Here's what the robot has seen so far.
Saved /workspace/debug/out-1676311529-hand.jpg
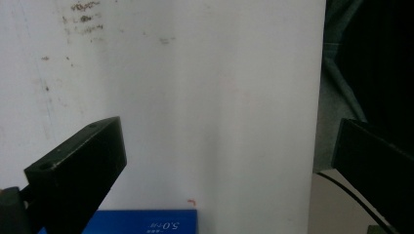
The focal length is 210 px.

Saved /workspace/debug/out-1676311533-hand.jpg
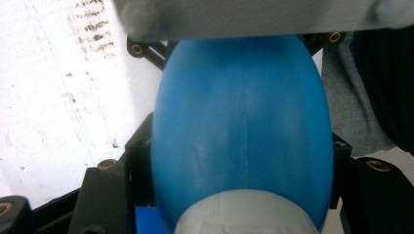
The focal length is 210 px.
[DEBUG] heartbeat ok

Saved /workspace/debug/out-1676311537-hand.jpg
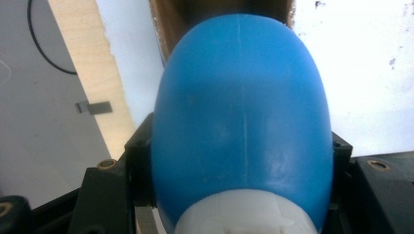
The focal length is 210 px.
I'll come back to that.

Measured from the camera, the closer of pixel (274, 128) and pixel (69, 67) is pixel (274, 128).
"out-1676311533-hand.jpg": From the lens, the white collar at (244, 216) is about five centimetres away.
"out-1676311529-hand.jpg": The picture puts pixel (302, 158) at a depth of twenty-five centimetres.
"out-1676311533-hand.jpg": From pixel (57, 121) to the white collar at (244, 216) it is thirty centimetres.
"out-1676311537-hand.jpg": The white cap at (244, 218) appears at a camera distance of five centimetres.
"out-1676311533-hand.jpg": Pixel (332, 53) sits thirty-two centimetres from the camera.
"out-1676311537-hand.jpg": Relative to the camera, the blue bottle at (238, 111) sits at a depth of six centimetres.
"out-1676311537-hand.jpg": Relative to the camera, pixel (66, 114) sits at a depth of one hundred thirteen centimetres.
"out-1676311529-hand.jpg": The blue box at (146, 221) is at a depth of twenty-four centimetres.
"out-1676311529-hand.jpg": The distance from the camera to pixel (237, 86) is twenty-three centimetres.
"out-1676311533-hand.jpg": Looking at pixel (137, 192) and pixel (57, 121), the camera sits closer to pixel (137, 192).
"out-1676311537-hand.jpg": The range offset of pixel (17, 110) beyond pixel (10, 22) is eighteen centimetres.
